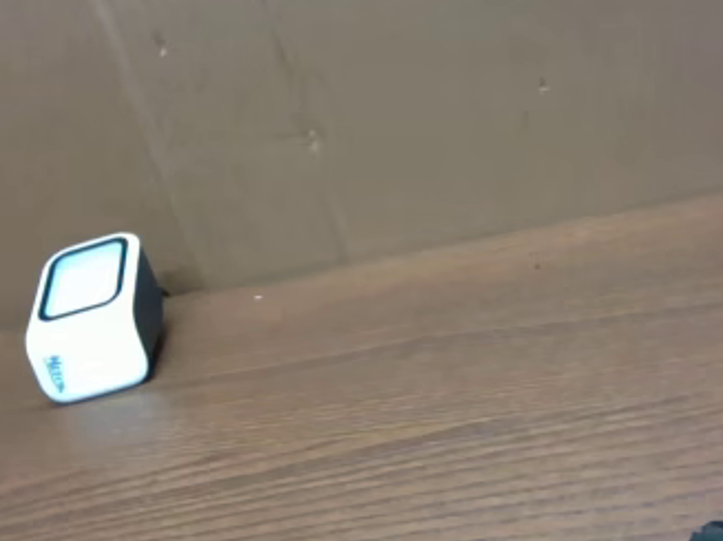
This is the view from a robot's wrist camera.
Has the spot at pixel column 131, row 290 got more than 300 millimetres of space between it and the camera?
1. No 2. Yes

2.

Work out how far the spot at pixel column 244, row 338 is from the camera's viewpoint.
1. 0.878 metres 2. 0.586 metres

2.

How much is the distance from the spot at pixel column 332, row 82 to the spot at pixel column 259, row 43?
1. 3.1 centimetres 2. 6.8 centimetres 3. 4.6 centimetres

2.

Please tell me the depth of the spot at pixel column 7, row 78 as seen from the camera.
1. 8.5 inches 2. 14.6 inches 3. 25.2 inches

3.

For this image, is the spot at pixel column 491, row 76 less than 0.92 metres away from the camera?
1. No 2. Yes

2.

